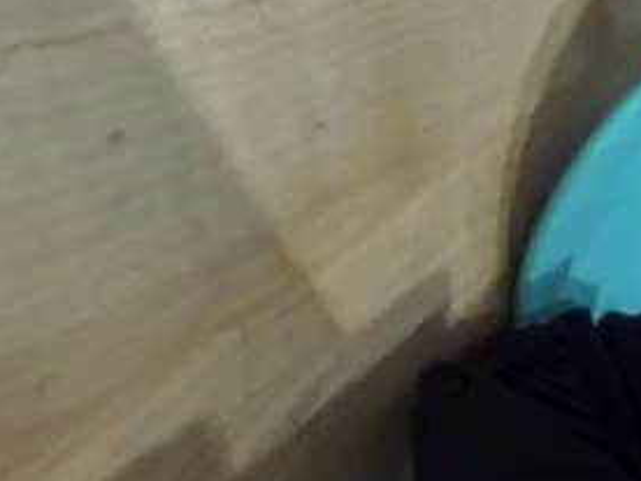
Question: How far does the spot at pixel (x=377, y=3) lie from the point of view of this shot? Answer in a sentence.
Answer: The depth at the spot at pixel (x=377, y=3) is 4.9 inches.

Question: Looking at this photo, what's the depth of the spot at pixel (x=563, y=312)? Answer in a sentence.
Answer: The spot at pixel (x=563, y=312) has a depth from the camera of 7.3 inches.

Question: Depth check: is the spot at pixel (x=73, y=352) in front of the spot at pixel (x=335, y=384) from the camera's point of view? Reply YES or NO.
Answer: YES

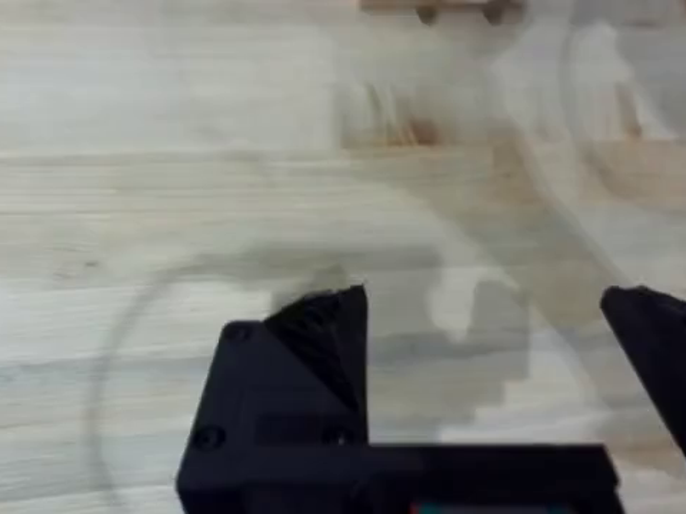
Question: How far does the spot at pixel (x=173, y=122) lie from the point of view of this shot? Answer in a sentence.
Answer: The depth at the spot at pixel (x=173, y=122) is 14.7 inches.

Question: Looking at this photo, what's the depth of the spot at pixel (x=159, y=20)? Answer in a sentence.
Answer: The spot at pixel (x=159, y=20) has a depth from the camera of 14.8 inches.

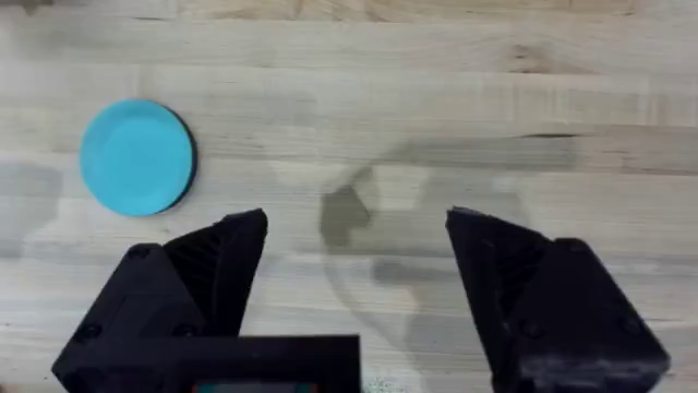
Question: How far does the spot at pixel (x=204, y=126) lie from the point of view of this shot? Answer in a sentence.
Answer: The depth at the spot at pixel (x=204, y=126) is 15.6 inches.

Question: Looking at this photo, what's the depth of the spot at pixel (x=14, y=73)? Answer in a sentence.
Answer: The spot at pixel (x=14, y=73) has a depth from the camera of 16.0 inches.

